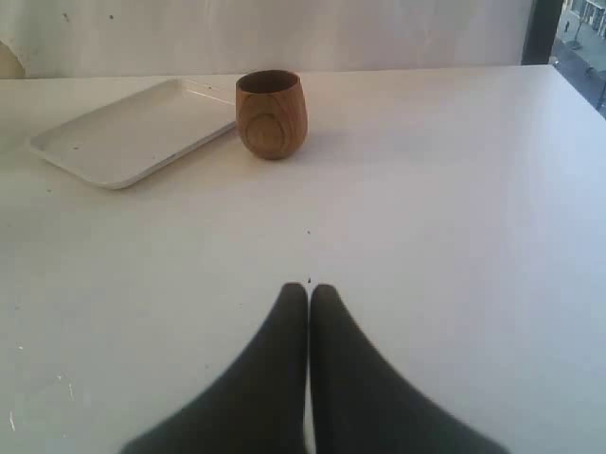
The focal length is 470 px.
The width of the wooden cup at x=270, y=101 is 6.9 cm.
